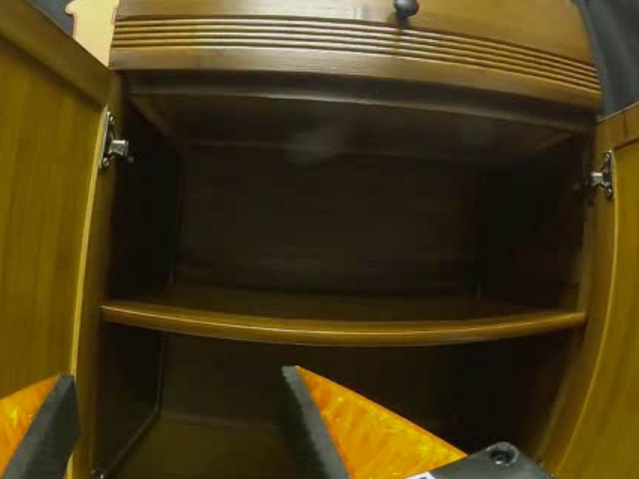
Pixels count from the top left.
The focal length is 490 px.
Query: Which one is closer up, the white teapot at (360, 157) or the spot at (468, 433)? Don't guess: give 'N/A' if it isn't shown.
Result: N/A
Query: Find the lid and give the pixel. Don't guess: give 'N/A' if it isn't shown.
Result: N/A
